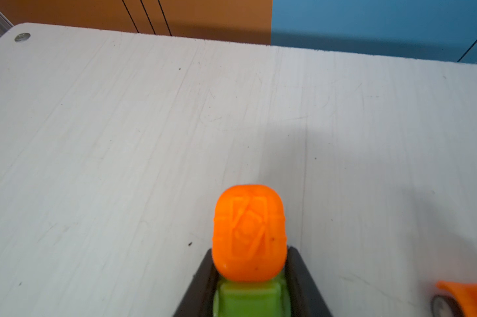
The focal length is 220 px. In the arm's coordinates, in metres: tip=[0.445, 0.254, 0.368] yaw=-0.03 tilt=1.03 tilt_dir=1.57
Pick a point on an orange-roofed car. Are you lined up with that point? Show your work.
Orange-roofed car: pixel (248, 226)
Where the gripper would land if it went straight down: (249, 259)
Gap right in the picture ≈ 0.001 m
Gap up in the picture ≈ 0.007 m
Picture right, in the arm's axes = (cos(yaw), sin(yaw)) = (cos(-0.03), sin(-0.03)) = (1.000, -0.030)
Picture up, in the arm's axes = (-sin(yaw), cos(yaw)) = (0.030, 1.000)
Move = gap right × picture right + gap up × picture up = 0.001 × (1.000, -0.030) + 0.007 × (0.030, 1.000) = (0.001, 0.007) m
Goal = tip + move = (0.445, 0.254) + (0.001, 0.007) = (0.446, 0.261) m
Length of the move = √(0.001² + 0.007²) = 0.007 m
Lined up (within 0.02 m)? 0.007 < 0.02, so yes
